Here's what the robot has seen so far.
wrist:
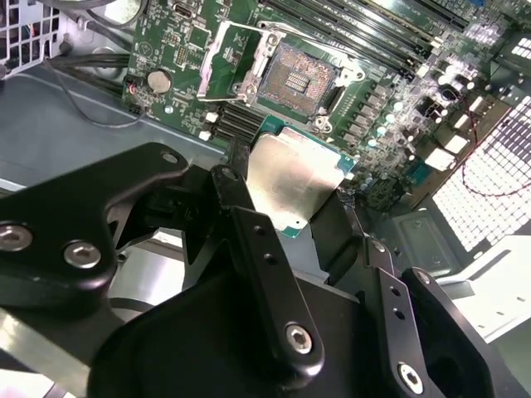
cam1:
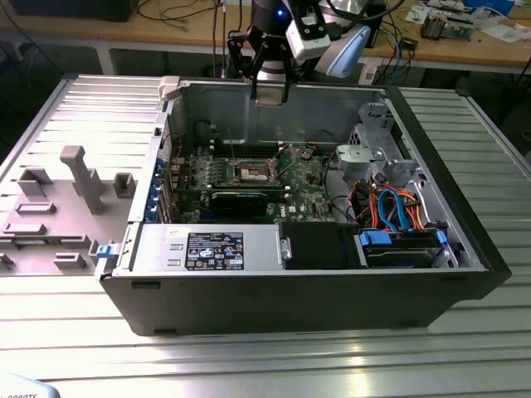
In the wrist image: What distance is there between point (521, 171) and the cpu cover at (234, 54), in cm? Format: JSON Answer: {"result_cm": 24.3}
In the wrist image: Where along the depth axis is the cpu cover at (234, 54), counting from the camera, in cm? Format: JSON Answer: {"result_cm": 28.2}
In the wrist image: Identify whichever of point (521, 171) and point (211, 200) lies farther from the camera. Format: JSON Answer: {"result": "point (521, 171)"}
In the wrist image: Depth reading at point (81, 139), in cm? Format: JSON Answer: {"result_cm": 25.7}
